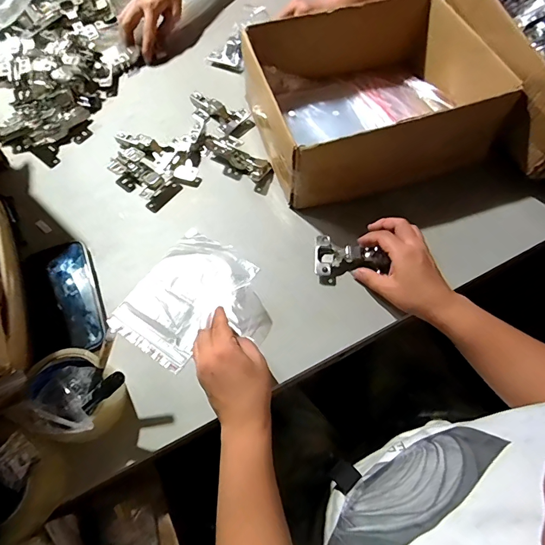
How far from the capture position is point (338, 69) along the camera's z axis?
671mm

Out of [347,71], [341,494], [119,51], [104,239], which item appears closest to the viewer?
[341,494]

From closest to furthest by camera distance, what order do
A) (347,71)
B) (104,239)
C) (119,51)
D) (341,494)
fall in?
1. (341,494)
2. (104,239)
3. (347,71)
4. (119,51)

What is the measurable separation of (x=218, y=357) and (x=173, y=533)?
234 millimetres

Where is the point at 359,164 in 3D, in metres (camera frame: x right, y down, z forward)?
(0.116, -0.145, 0.522)

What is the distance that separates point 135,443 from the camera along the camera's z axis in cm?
43.1

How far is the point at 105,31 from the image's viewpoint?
76.2 cm

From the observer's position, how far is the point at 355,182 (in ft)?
1.813

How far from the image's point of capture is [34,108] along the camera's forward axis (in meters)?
0.647

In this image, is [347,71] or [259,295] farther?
[347,71]

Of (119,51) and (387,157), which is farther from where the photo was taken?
(119,51)

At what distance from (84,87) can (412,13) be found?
54.8 centimetres

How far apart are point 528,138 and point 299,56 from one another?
359 millimetres

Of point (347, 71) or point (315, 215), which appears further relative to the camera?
point (347, 71)

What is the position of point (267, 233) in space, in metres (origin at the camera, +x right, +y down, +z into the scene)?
(-0.007, -0.056, 0.557)

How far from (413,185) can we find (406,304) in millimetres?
204

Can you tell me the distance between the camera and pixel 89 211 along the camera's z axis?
573 millimetres

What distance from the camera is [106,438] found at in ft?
1.406

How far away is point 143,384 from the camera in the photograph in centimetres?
46.1

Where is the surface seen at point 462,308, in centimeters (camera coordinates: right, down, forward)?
(22.0, 4.2, 45.1)

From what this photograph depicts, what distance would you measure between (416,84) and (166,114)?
42.8 cm

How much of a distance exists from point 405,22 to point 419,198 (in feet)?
0.974

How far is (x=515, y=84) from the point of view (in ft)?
1.672
